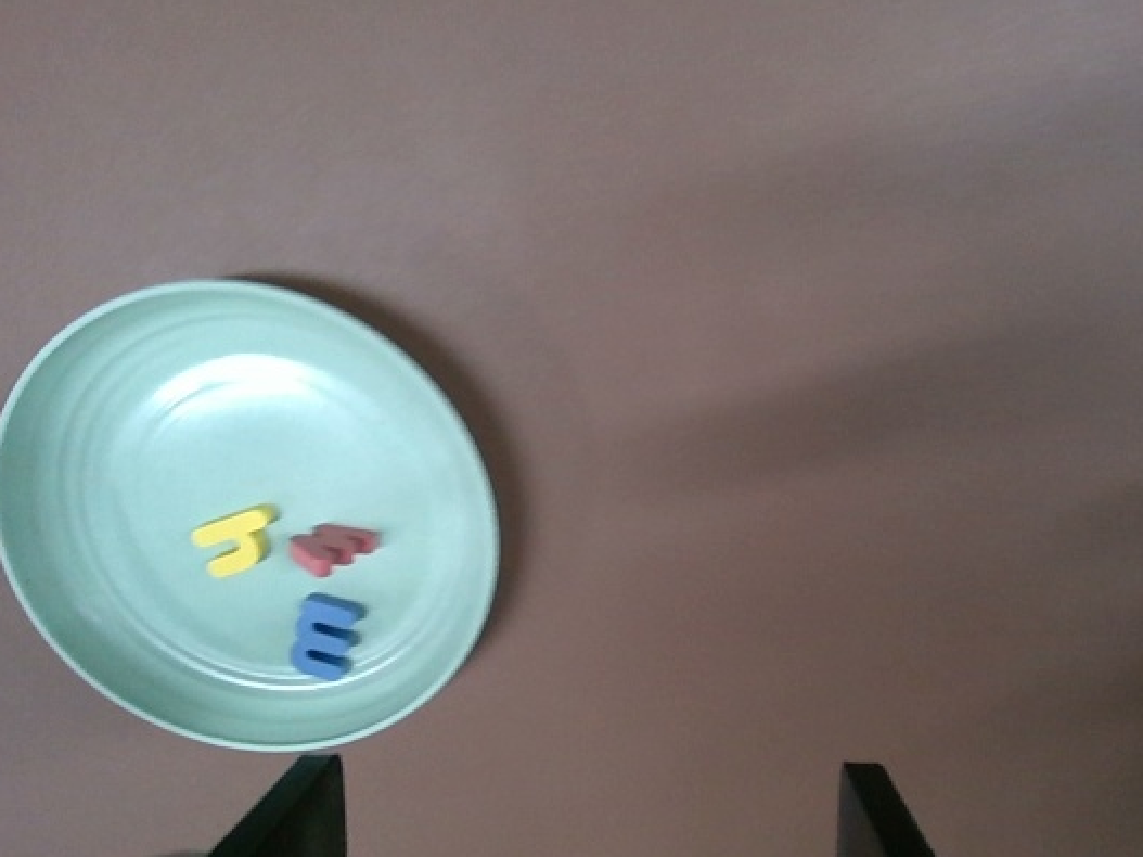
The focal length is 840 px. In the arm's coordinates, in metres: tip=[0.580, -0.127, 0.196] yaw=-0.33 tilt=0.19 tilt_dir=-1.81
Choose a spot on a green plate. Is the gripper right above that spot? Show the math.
Green plate: at (100, 391)
Spot straight below the gripper: (613, 504)
Error right in the image ~ -0.200 m
Error up in the image ~ 0.056 m
Image right, in the arm's axes = (cos(yaw), sin(yaw)) = (cos(-0.33), sin(-0.33)) = (0.946, -0.324)
Image up, in the arm's axes = (-sin(yaw), cos(yaw)) = (0.324, 0.946)
Move = error right * image right + error up * image up = -0.200 * (0.946, -0.324) + 0.056 * (0.324, 0.946) = (-0.171, 0.118) m
Target = tip + move = (0.580, -0.127) + (-0.171, 0.118) = (0.409, -0.009) m
Distance to move = sqrt((-0.171)**2 + 0.118**2) = 0.208 m
Lined up (within 0.02 m)? 0.208 >= 0.02, so no
